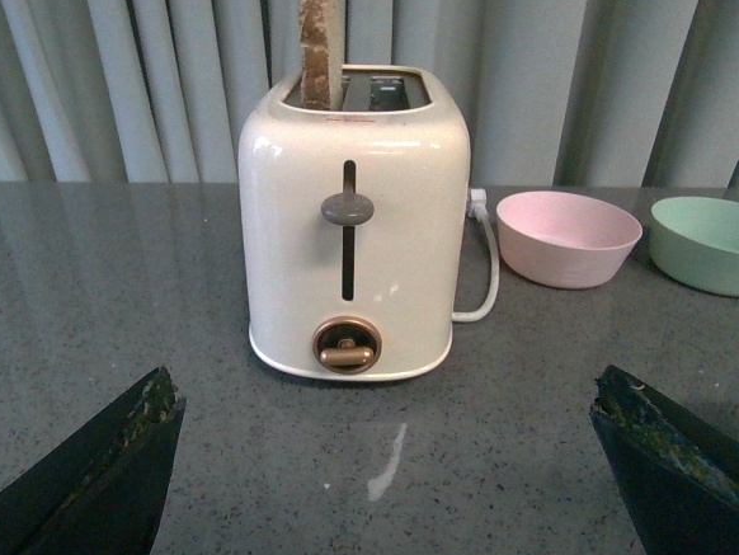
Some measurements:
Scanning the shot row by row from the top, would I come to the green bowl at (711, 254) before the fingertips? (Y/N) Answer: Y
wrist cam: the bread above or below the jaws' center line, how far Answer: 0.054m up
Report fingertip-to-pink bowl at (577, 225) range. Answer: approximately 0.439m
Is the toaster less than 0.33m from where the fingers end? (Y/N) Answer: Y
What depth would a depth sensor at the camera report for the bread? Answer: approximately 0.290m
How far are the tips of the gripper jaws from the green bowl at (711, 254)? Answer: approximately 0.405m
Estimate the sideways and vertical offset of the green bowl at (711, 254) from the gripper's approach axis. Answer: 0.285m to the right, 0.116m down
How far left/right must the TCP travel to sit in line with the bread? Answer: 0.015m to the left
